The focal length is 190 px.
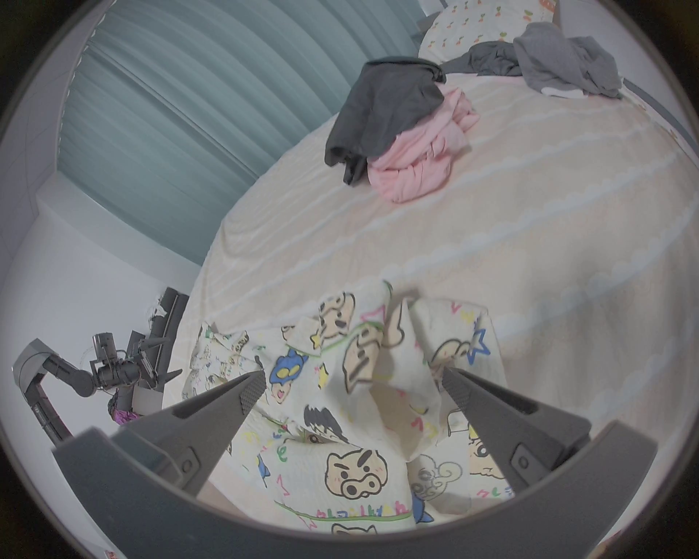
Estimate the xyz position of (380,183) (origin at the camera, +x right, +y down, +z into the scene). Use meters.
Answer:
(0.041, -0.125, 0.228)

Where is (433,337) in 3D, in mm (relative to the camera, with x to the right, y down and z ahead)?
(51, 36, 107)

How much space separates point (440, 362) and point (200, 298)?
0.867 metres

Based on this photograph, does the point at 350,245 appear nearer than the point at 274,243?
Yes

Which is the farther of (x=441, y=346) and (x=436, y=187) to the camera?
(x=436, y=187)

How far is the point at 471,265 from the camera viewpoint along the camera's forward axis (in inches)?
5.57

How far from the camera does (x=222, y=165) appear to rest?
1.190 metres

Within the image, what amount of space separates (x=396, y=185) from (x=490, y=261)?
13.7cm

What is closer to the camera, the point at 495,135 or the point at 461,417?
the point at 461,417

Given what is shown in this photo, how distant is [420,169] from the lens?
0.189m

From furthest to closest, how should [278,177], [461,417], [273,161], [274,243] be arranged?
[273,161] > [278,177] > [274,243] > [461,417]

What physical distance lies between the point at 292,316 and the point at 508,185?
29.3 centimetres

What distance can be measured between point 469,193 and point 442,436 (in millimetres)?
218

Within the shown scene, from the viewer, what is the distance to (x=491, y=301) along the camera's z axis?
0.122 m

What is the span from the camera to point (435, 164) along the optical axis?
0.607 feet

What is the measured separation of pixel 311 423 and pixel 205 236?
7.599ft

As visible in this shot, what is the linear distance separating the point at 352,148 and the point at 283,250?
22.3 centimetres

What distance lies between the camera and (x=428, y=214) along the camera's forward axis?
18.8 centimetres

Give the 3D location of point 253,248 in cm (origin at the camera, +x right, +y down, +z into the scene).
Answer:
(-26.1, -8.4, 47.5)

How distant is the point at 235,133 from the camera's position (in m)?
1.022

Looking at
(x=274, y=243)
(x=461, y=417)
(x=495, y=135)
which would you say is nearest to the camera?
(x=461, y=417)

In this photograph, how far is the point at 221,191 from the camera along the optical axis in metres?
1.381

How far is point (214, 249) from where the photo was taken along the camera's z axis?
0.924 m
